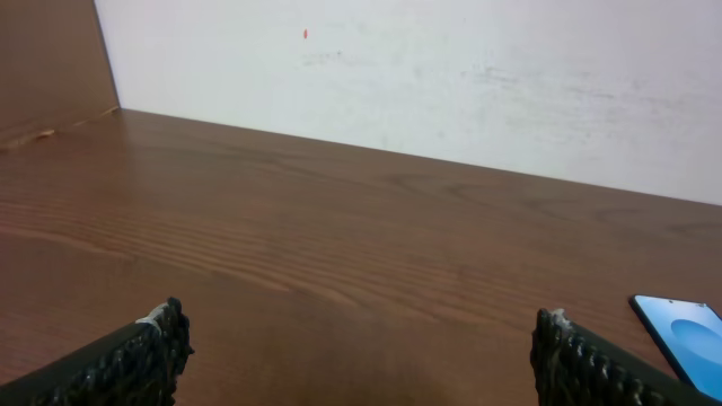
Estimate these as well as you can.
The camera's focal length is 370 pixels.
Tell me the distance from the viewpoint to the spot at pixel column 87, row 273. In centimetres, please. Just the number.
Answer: 32.2
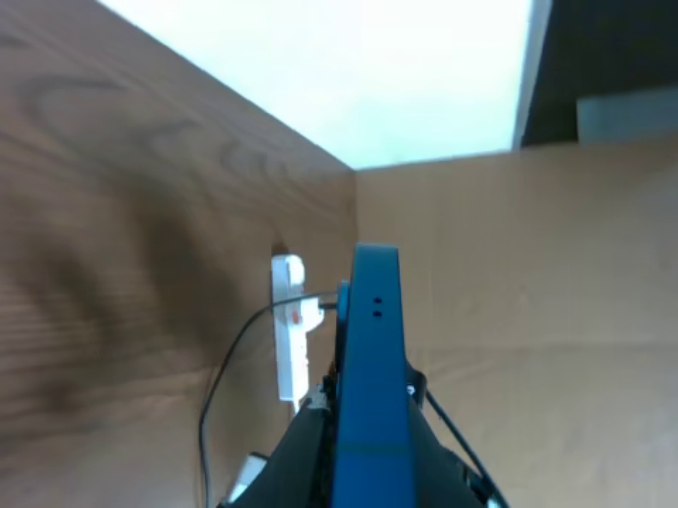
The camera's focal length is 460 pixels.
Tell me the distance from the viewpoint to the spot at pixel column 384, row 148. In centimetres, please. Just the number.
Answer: 92.2
